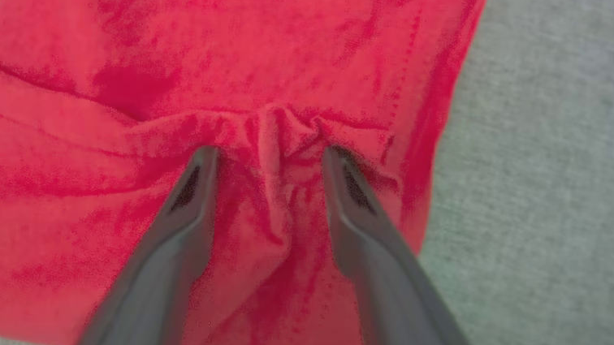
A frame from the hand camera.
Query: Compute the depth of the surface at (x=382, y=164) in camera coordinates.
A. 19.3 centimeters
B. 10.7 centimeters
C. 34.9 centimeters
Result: B
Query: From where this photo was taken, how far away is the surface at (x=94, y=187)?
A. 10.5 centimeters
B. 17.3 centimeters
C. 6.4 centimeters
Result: A
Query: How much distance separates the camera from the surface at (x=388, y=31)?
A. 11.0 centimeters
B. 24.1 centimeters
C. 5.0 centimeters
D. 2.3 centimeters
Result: A
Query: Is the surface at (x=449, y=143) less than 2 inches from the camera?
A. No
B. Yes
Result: A
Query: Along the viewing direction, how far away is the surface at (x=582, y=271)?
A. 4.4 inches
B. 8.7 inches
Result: A
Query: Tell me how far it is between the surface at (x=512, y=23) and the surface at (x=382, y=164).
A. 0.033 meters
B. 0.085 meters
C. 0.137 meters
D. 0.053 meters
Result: D
